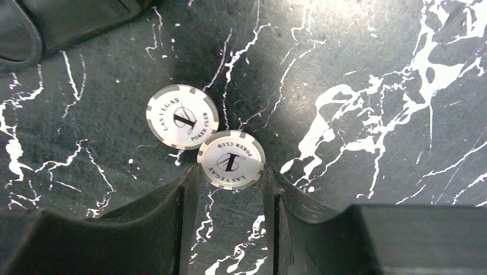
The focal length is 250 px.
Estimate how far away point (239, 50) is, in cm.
12.2
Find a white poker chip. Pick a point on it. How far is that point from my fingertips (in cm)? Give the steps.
Where the fingertips would meet: pixel (230, 169), depth ~ 14.9 cm
White poker chip: pixel (181, 113), depth ~ 13.8 cm
Forward = object depth - fingertip depth = 13.8 - 14.9 = -1.1 cm
Right of the fingertips ~ -2.7 cm
Down from the fingertips ~ -3.2 cm
Distance = sqrt(forward**2 + right**2 + down**2) = sqrt((-1.1)**2 + (-2.7)**2 + (-3.2)**2) = 4.3 cm
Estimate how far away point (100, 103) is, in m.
0.137
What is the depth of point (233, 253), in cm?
21.0
